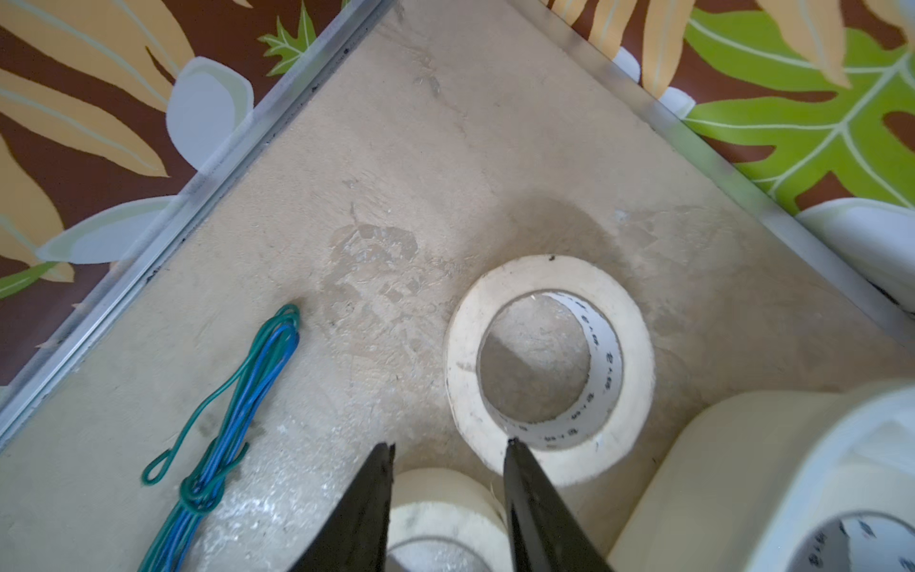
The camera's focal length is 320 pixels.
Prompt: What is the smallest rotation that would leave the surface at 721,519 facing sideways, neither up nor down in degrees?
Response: 10°.

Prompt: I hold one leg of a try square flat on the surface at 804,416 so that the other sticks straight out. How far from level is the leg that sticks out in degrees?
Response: 17°.

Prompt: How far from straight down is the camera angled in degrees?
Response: 5°.

